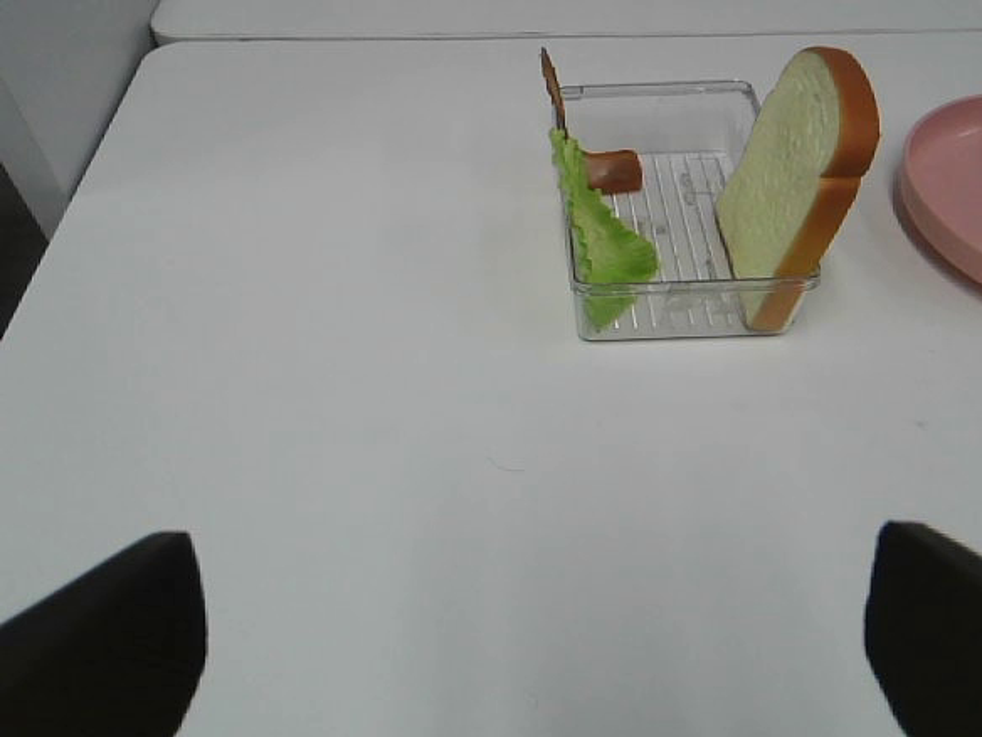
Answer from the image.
> How far forward is the green lettuce leaf at pixel column 602, row 236, measured from the fingertips along where the gripper points?
0.396 metres
> How far must I translate sideways so my jaws align with the green lettuce leaf at pixel column 602, row 236?
0.047 metres right
